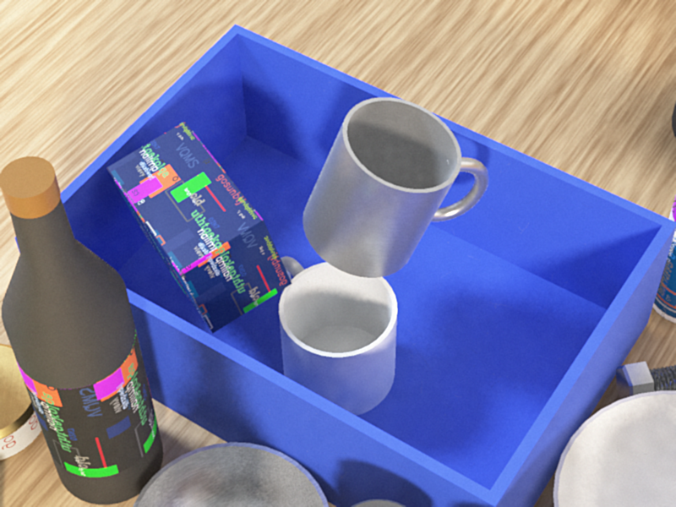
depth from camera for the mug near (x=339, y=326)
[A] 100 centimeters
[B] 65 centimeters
A
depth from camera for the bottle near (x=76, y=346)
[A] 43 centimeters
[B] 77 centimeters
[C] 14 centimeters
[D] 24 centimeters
B
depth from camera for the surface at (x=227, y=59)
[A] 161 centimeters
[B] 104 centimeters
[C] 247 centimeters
B
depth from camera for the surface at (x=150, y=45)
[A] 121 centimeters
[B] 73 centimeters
A
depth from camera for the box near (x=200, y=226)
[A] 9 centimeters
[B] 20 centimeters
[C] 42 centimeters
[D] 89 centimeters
D
